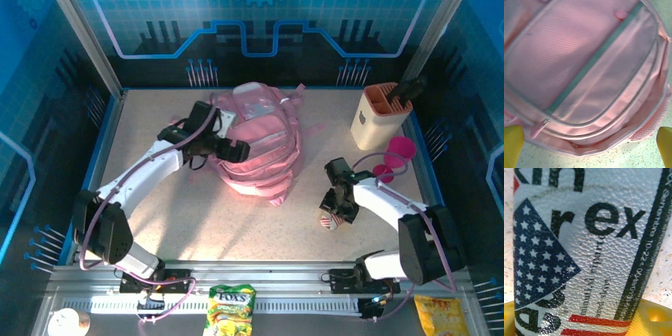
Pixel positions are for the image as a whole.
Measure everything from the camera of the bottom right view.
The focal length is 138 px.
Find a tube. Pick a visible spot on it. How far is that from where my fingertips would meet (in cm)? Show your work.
Where the fingertips would meet: pixel (572, 304), depth ≈ 9.3 cm
Tube: pixel (584, 245), depth ≈ 5.2 cm
Ahead = object depth − fingertip depth = 5.2 − 9.3 = -4.1 cm
Right of the fingertips ≈ 0.4 cm
Down from the fingertips ≈ -3.8 cm
Straight-line distance = √(ahead² + right² + down²) = √((-4.1)² + 0.4² + (-3.8)²) = 5.6 cm
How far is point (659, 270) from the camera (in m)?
0.093
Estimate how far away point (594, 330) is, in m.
0.064
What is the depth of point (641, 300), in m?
0.080
